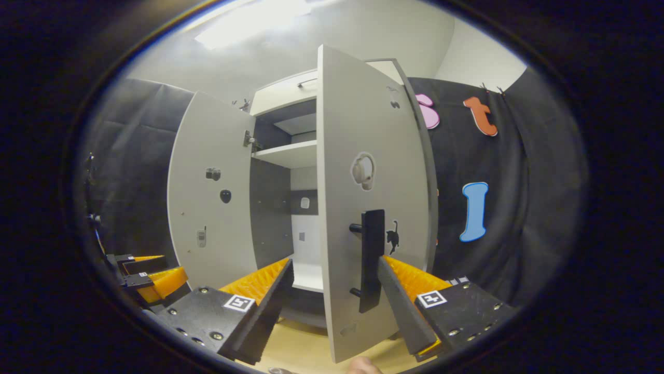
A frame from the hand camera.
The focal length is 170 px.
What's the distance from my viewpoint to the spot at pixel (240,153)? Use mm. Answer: 414
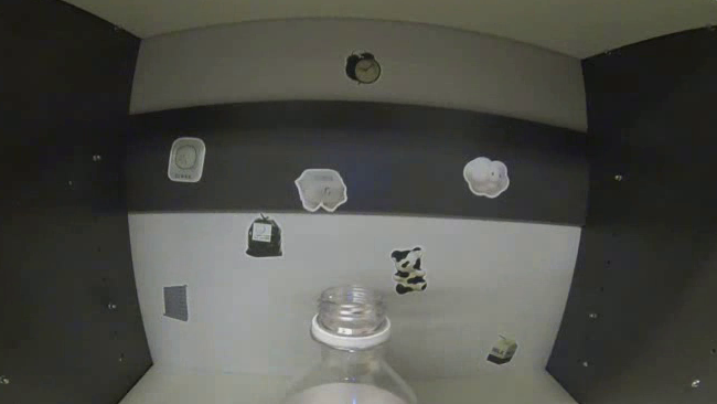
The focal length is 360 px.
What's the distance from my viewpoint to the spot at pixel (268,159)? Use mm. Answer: 306
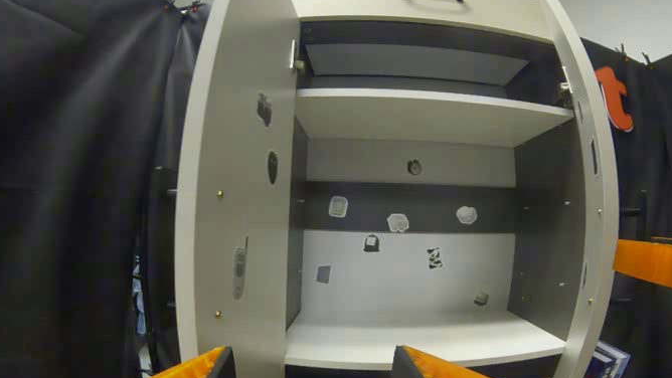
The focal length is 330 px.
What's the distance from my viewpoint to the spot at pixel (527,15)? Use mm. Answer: 429
